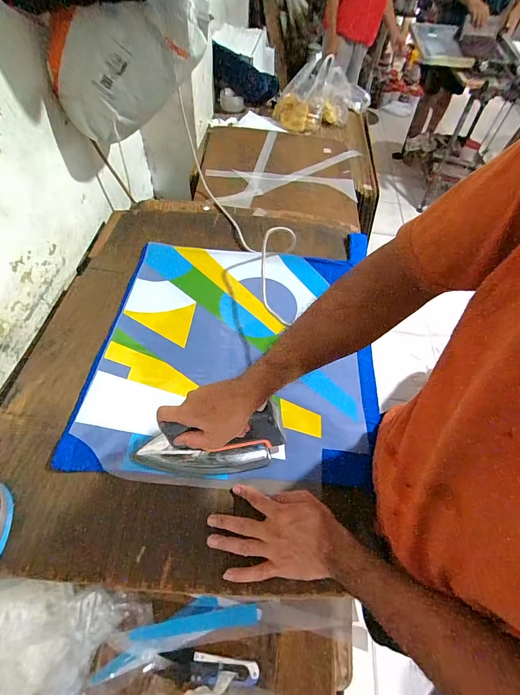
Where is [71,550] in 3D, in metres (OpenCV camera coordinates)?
(-0.245, 0.265, 0.447)

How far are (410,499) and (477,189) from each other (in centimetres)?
28.7

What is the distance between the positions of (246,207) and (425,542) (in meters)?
0.844

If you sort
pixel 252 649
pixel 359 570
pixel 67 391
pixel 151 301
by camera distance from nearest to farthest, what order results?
1. pixel 359 570
2. pixel 252 649
3. pixel 67 391
4. pixel 151 301

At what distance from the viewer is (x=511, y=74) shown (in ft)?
5.631

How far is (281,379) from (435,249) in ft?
0.689

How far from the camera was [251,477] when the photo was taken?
1.669 feet

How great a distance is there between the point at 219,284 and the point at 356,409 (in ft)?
1.300

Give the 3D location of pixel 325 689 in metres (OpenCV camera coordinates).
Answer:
(0.080, 0.417, 0.411)

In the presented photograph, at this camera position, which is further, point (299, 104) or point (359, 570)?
point (299, 104)

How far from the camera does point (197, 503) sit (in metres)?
0.488

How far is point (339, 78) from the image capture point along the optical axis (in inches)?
45.65

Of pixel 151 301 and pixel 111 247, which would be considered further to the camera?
pixel 111 247

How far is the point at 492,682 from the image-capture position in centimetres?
24.9

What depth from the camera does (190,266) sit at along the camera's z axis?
2.528 ft

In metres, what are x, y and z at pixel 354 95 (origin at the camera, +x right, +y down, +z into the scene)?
(0.328, -0.870, 1.134)

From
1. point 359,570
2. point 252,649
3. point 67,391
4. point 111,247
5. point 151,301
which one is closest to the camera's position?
point 359,570

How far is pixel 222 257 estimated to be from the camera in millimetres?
781

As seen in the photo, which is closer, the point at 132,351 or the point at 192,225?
the point at 132,351

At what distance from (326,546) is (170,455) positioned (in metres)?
0.254

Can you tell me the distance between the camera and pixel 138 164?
1073 millimetres

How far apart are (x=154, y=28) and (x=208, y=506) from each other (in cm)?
77.0

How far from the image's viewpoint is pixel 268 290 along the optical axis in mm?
739
